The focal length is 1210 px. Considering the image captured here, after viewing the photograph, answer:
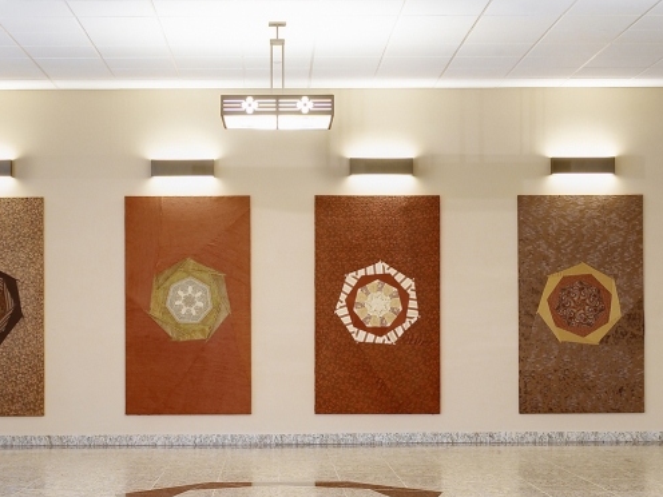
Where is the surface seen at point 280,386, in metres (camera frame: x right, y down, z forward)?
(-0.57, 1.51, 13.26)

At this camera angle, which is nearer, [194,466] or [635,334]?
[194,466]

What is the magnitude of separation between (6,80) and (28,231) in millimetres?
1660

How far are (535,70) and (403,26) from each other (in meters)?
2.54

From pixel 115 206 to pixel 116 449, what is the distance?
264 centimetres

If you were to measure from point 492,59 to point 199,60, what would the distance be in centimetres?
291

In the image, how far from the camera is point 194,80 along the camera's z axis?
13007mm

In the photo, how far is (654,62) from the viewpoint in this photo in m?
12.4

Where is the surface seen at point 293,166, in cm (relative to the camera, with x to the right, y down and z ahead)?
(-43, -91, 1340)

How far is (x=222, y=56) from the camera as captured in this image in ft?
38.9

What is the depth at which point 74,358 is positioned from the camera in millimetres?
13161

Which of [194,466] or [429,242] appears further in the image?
[429,242]

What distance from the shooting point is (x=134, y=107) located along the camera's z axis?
13.4 metres

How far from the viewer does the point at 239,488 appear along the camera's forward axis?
9954 millimetres

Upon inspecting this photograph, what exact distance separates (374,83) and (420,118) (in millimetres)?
650

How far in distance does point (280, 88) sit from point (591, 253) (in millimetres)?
3900

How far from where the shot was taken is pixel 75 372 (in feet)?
43.2

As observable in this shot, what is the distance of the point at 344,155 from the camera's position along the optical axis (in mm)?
13447

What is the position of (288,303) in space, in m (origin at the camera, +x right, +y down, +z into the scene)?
(-0.48, 0.61, 13.32)

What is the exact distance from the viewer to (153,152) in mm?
13361
